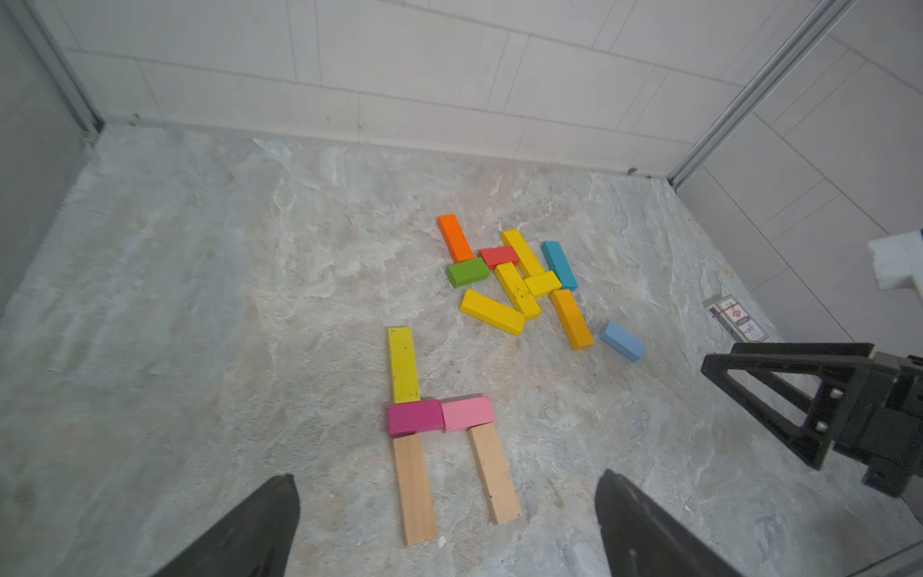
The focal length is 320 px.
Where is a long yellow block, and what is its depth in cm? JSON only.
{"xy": [485, 309], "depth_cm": 43.1}
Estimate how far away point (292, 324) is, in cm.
37.2
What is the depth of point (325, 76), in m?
0.495
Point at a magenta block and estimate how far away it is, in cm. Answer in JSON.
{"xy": [411, 417], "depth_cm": 34.0}
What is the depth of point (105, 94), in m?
0.464
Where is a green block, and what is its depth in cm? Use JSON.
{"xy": [469, 271], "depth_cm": 45.7}
